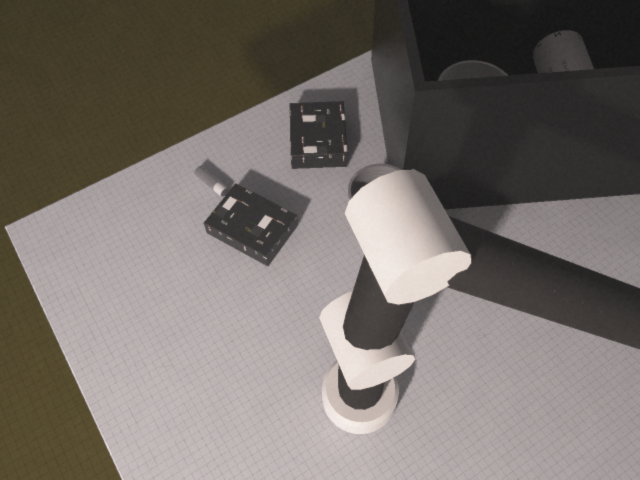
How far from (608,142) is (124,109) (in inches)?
58.06

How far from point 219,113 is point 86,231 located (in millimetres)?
1119

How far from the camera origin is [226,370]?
0.744m

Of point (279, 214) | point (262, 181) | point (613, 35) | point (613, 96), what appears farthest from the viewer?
point (613, 35)

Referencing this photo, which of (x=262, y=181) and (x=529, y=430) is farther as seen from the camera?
(x=262, y=181)

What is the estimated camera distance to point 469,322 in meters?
0.768

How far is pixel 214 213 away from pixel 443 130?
28.8 centimetres

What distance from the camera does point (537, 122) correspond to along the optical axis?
2.320ft

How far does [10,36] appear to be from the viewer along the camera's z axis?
2063mm

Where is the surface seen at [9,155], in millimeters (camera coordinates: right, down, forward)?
(-839, -228, 1839)

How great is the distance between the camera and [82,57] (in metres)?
2.015

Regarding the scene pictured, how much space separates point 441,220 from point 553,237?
1.472 ft

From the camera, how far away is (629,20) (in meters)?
0.931

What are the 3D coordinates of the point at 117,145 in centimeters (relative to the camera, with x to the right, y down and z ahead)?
(-55.1, -25.7, 185.0)

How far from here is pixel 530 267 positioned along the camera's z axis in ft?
1.511

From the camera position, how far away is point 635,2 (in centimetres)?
90.4

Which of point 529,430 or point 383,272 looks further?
point 529,430

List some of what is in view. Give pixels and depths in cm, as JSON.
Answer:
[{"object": "box", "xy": [251, 224], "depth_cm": 80.6}]
